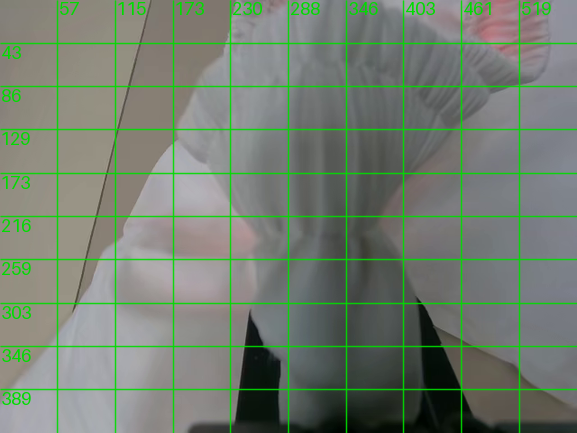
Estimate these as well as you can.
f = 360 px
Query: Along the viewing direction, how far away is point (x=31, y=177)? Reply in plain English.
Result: From the look of it, point (x=31, y=177) is 26.1 centimeters from the camera.
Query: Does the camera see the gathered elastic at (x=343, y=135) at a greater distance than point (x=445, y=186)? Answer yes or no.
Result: no
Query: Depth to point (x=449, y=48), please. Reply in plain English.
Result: Measured from the camera, point (x=449, y=48) is 6.8 centimeters away.
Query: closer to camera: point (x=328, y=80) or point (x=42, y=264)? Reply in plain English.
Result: Comparing point (x=328, y=80) with point (x=42, y=264), the nearer to the camera is point (x=328, y=80).
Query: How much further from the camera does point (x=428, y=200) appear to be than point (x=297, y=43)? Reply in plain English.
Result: With point (x=297, y=43) set to zero depth, point (x=428, y=200) sits at 7.3 centimeters.
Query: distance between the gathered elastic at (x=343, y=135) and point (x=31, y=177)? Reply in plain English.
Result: In the real scene, the gathered elastic at (x=343, y=135) and point (x=31, y=177) are separated by 28.0 centimeters, point to point.
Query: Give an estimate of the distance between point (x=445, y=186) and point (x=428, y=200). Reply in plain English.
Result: From point (x=445, y=186) to point (x=428, y=200) it is 1.3 centimeters.
